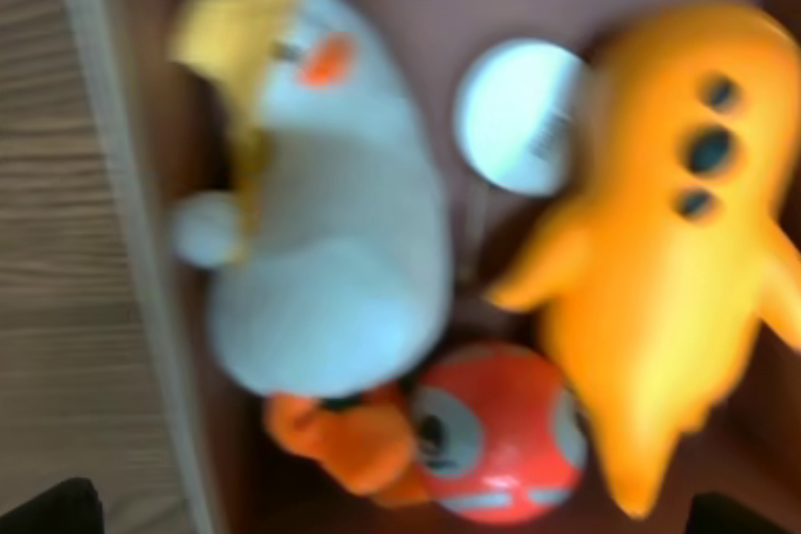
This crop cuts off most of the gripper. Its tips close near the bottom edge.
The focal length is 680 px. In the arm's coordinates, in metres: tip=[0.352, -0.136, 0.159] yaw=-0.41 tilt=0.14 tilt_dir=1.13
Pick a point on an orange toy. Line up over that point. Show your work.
Orange toy: pixel (660, 263)
Going straight down, the gripper lands at: (392, 285)
Gap right in the image ≈ 0.075 m
Gap up in the image ≈ 0.006 m
Image right, in the arm's axes = (cos(yaw), sin(yaw)) = (cos(-0.41), sin(-0.41)) = (0.917, -0.399)
Image up, in the arm's axes = (-sin(yaw), cos(yaw)) = (0.399, 0.917)
Move = gap right * image right + gap up * image up = 0.075 * (0.917, -0.399) + 0.006 * (0.399, 0.917) = (0.071, -0.024) m
New position = tip + move = (0.352, -0.136) + (0.071, -0.024) = (0.423, -0.160) m
Distance to move = sqrt(0.071^2 + (-0.024)^2) = 0.075 m
Lined up to begin with (within 0.02 m)? 0.075 >= 0.02, so no
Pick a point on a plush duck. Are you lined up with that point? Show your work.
Plush duck: pixel (322, 240)
Going straight down, the gripper lands at: (392, 285)
Gap right in the image ≈ -0.019 m
Gap up in the image ≈ 0.011 m
Image right, in the arm's axes = (cos(yaw), sin(yaw)) = (cos(-0.41), sin(-0.41)) = (0.917, -0.399)
Image up, in the arm's axes = (-sin(yaw), cos(yaw)) = (0.399, 0.917)
Move = gap right * image right + gap up * image up = -0.019 * (0.917, -0.399) + 0.011 * (0.399, 0.917) = (-0.013, 0.018) m
New position = tip + move = (0.352, -0.136) + (-0.013, 0.018) = (0.339, -0.118) m
Distance to move = sqrt((-0.013)^2 + 0.018^2) = 0.022 m
Lined up (within 0.02 m)? 0.022 >= 0.02, so no
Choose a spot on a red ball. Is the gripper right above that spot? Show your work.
Red ball: pixel (493, 401)
Going straight down, the gripper lands at: (392, 285)
Gap right in the image ≈ 0.031 m
Gap up in the image ≈ -0.038 m
Image right, in the arm's axes = (cos(yaw), sin(yaw)) = (cos(-0.41), sin(-0.41)) = (0.917, -0.399)
Image up, in the arm's axes = (-sin(yaw), cos(yaw)) = (0.399, 0.917)
Move = gap right * image right + gap up * image up = 0.031 * (0.917, -0.399) + (-0.038) * (0.399, 0.917) = (0.013, -0.047) m
New position = tip + move = (0.352, -0.136) + (0.013, -0.047) = (0.365, -0.183) m
Distance to move = sqrt(0.013^2 + (-0.047)^2) = 0.049 m
Lined up (within 0.02 m)? 0.049 >= 0.02, so no
